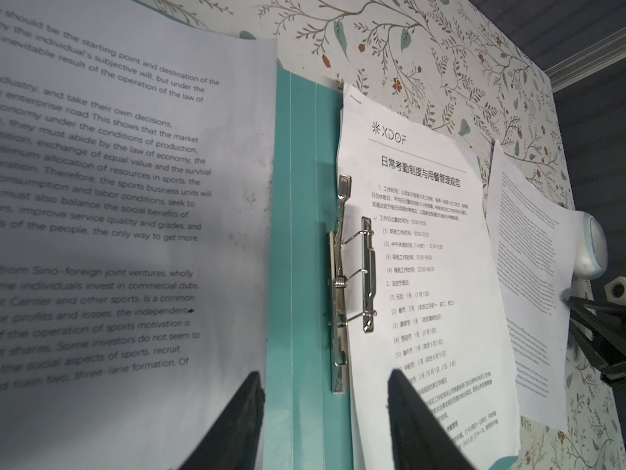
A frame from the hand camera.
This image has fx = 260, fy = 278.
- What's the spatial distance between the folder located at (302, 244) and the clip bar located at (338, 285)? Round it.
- approx. 0.03 meters
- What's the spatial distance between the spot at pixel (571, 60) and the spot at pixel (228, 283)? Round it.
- approx. 0.82 meters
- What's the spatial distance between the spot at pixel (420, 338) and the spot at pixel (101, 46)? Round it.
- approx. 0.26 meters
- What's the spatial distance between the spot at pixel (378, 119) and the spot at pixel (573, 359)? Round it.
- approx. 0.46 meters
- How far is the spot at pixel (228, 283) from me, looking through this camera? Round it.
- approx. 0.13 meters
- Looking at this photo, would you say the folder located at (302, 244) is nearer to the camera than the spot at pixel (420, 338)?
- yes
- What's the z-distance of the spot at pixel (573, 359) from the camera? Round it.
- approx. 0.38 meters
